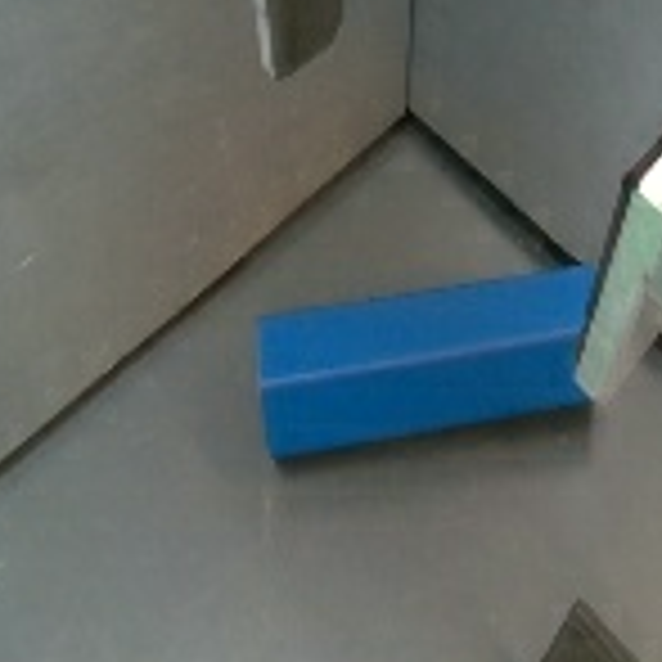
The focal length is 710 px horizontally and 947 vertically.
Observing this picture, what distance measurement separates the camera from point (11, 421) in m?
0.32

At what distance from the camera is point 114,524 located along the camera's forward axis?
311 millimetres

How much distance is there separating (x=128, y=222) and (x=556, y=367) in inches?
7.92

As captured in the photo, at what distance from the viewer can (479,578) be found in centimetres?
28.8

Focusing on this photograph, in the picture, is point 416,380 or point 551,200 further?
point 551,200

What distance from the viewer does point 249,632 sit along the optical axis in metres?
0.29

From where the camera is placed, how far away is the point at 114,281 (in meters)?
0.34

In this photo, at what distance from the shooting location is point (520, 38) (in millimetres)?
365

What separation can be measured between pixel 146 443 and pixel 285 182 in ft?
0.40

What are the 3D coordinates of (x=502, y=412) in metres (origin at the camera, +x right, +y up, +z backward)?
(0.073, -0.026, -0.297)

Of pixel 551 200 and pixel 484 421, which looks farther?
pixel 551 200

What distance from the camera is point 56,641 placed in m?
0.29

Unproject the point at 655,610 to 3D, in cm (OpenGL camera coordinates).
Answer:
(13.2, -8.5, -27.6)

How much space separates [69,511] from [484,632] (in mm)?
181

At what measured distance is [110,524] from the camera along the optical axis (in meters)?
0.31

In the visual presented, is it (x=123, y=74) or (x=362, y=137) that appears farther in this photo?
(x=362, y=137)

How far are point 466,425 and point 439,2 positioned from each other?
7.36 inches

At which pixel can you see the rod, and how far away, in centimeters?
(416,371), 28.6 centimeters
